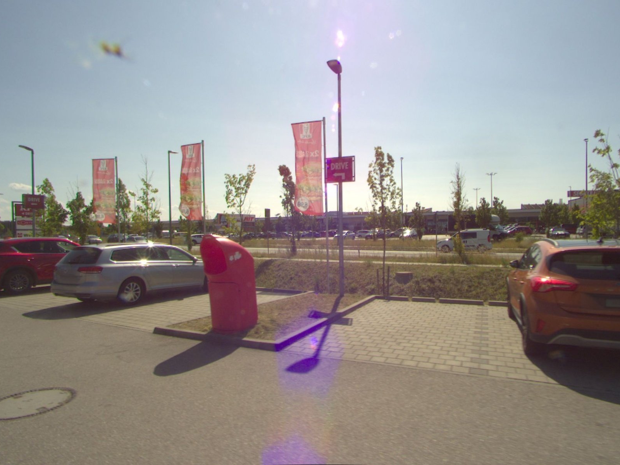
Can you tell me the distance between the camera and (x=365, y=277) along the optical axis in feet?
56.0

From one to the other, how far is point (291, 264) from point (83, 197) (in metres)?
15.8

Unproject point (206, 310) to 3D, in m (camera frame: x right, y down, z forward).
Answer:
(-2.27, 1.65, 8.41)

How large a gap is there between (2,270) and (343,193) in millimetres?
9696

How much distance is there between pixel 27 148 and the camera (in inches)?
752

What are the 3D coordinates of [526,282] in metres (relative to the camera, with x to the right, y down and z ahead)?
(3.08, 0.69, 5.33)

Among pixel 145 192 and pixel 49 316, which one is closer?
pixel 49 316

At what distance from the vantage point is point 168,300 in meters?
9.95

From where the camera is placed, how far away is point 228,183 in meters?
17.6

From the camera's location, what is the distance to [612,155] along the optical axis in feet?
38.3

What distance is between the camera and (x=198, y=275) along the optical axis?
1107cm

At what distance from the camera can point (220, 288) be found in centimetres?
594

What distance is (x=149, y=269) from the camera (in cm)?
962

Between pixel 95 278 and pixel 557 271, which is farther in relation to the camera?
pixel 95 278

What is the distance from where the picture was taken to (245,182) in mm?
17873

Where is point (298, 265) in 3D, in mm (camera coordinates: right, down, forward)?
(-615, 1686, 20203)

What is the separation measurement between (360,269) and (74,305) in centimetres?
1197

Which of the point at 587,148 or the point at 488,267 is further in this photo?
the point at 587,148

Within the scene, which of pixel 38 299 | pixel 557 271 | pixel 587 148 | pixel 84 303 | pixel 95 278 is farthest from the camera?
pixel 587 148

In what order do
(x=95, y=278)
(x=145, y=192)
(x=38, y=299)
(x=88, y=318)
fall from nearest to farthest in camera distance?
(x=88, y=318) < (x=95, y=278) < (x=38, y=299) < (x=145, y=192)

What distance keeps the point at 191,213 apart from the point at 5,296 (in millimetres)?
10393

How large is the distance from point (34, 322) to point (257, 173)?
38.8ft

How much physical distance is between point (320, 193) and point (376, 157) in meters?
3.51
